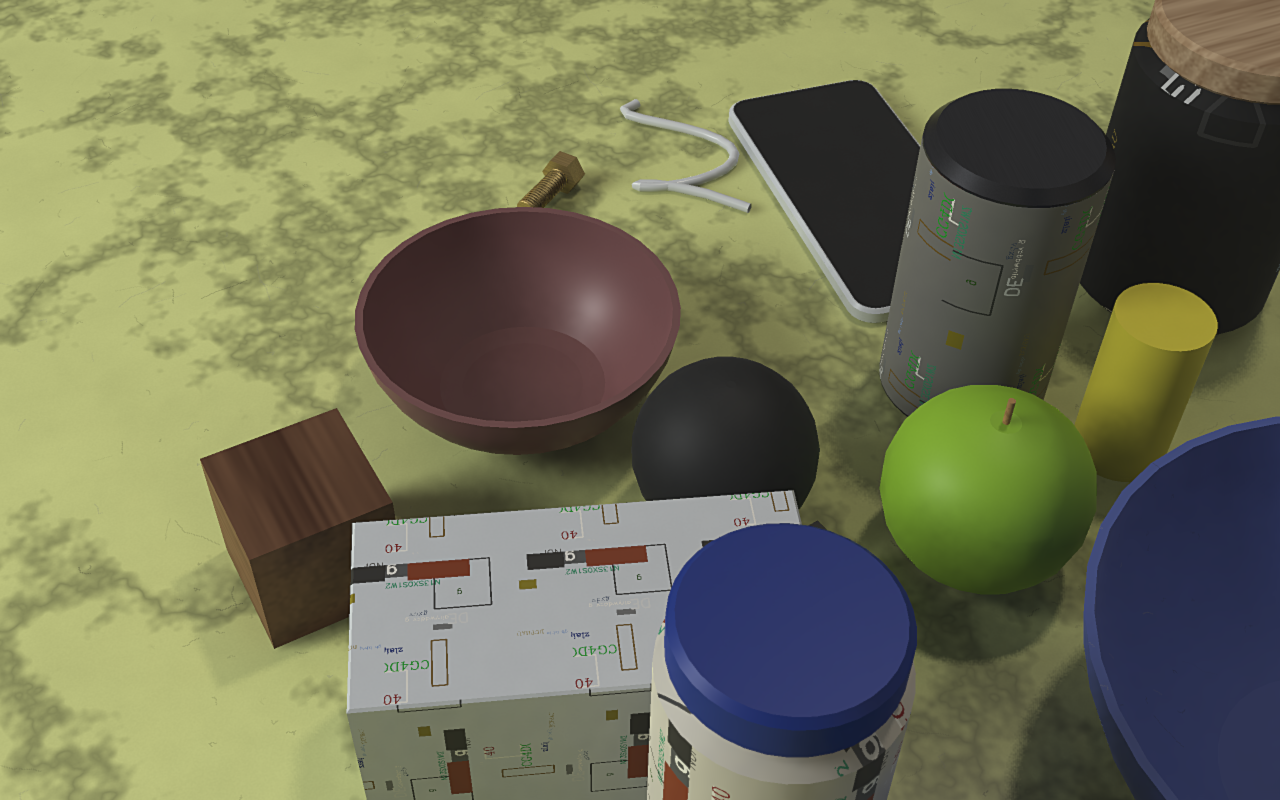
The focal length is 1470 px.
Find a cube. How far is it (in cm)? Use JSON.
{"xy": [295, 520], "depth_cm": 47.8}
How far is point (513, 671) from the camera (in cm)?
40.2
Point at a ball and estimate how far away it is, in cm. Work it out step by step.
Position in the image: (724, 434)
Edges: (635, 425), (817, 436)
Size in the image = √((817 - 635)² + (436 - 425)²) = 182 px
Real size ≈ 6.3 cm
Distance from the camera = focal length × real size / size in the image = 1470 × 6.3 / 182 = 50.9 cm
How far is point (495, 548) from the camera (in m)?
0.431
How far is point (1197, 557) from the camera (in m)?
0.496
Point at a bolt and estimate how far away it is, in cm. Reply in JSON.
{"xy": [554, 180], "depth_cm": 66.5}
